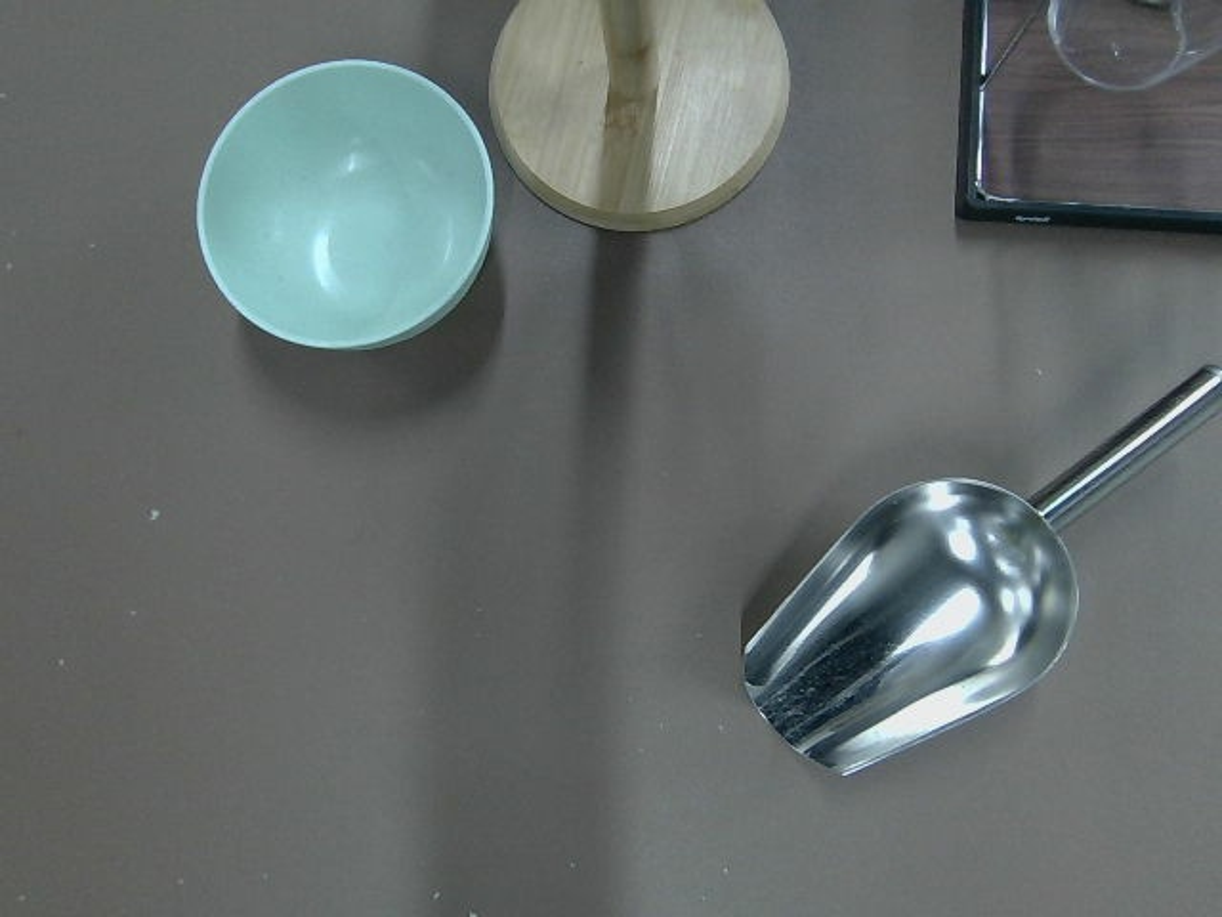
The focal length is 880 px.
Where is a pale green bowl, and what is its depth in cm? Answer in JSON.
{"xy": [348, 203], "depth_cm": 44.2}
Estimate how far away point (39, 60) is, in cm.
47.5
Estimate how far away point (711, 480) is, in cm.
42.4
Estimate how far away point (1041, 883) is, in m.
0.392
